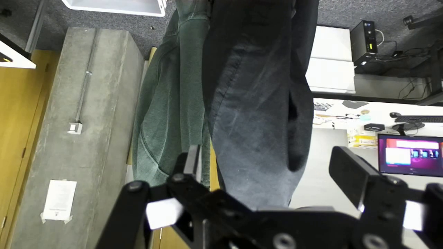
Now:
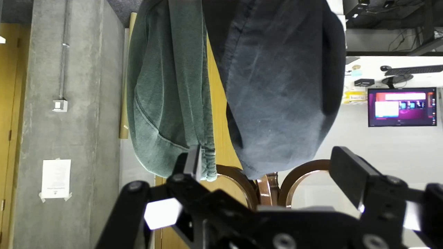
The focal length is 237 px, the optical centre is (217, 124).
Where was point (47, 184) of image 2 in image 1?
[50, 205]
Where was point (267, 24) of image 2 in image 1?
[244, 93]
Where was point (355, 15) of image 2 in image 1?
[363, 62]
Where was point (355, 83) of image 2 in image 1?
[365, 128]
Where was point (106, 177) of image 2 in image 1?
[108, 203]
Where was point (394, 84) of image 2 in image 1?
[405, 131]
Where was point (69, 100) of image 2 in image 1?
[84, 123]
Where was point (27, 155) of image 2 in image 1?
[36, 173]
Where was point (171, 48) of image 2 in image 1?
[178, 90]
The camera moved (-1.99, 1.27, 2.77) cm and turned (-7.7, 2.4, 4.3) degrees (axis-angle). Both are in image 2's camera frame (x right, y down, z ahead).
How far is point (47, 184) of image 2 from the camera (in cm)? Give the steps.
In image 1: (50, 205)
Lens distortion: small
Corrected for the turn = (50, 205) rotated by (7.7, -2.4, -4.3) degrees = (47, 185)
Shift in y = 185 − 184 = 1 px, too small to triangulate
Depth ≈ 185.9 cm
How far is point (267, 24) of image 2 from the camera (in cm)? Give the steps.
In image 1: (244, 93)
Lens distortion: small
Corrected for the turn = (244, 93) rotated by (7.7, -2.4, -4.3) degrees = (231, 58)
Shift in x = 231 − 267 = -36 px
Pixels from centre = 231 − 217 = 14 px
Depth = (focal length × move right − pixels from centre × move ahead) ÷ shift = (237 × (-1.99) − 14 × 2.77) ÷ (-36) = (-471.63 − 38.78) ÷ (-36) = -510.41 ÷ (-36) = 14.2 cm
